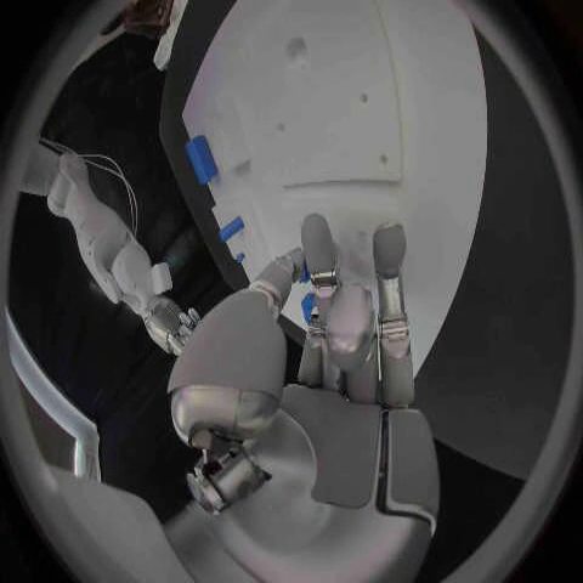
Query: What depth would a depth sensor at the camera report for the spot at 318,201?
A: 13.1 centimetres
B: 19.9 centimetres
Result: A
Query: Work out how far the spot at 296,190 is from the camera's viewpoint.
A: 14.0 centimetres
B: 23.2 centimetres
Result: A
Query: what is distance of the spot at 216,176 to the camera
A: 94.8 centimetres
B: 46.3 centimetres
C: 22.6 centimetres
D: 194.2 centimetres
Result: C
Query: Compute the norm of the vector from the spot at 340,143 to the spot at 312,201.
A: 9.0 centimetres
B: 5.0 centimetres
Result: B
Query: Need the farther of the spot at 436,374 and the spot at 374,136 from the camera.
A: the spot at 374,136
B: the spot at 436,374
Result: B
Query: How far off is the spot at 312,201 from whoever took this picture?
A: 25.9 centimetres
B: 49.4 centimetres
C: 13.5 centimetres
D: 7.1 centimetres
Result: C
